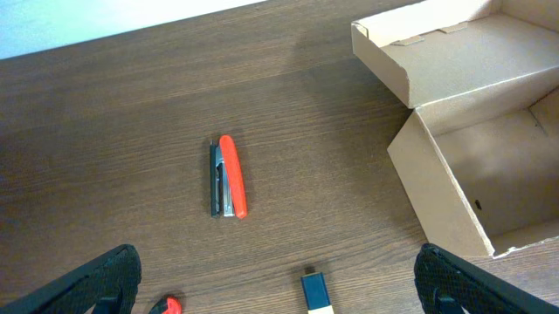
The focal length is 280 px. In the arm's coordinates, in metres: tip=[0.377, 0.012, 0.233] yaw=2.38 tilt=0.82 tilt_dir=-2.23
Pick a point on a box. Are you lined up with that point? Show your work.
Box: at (460, 55)
Where the gripper would land, going straight down: (301, 261)
Offset right in the picture ≈ 0.183 m
Offset up in the picture ≈ 0.215 m
Picture right, in the arm's axes = (cos(yaw), sin(yaw)) = (cos(2.38), sin(2.38)) = (-0.724, 0.690)
Picture up, in the arm's axes = (-sin(yaw), cos(yaw)) = (-0.690, -0.724)
Move = offset right × picture right + offset up × picture up = 0.183 × (-0.724, 0.690) + 0.215 × (-0.690, -0.724) = (-0.281, -0.029) m
Goal = tip + move = (0.377, 0.012) + (-0.281, -0.029) = (0.096, -0.017) m
Length of the move = √((-0.281)² + (-0.029)²) = 0.282 m
Lined up (within 0.02 m)? 0.282 ≥ 0.02, so no
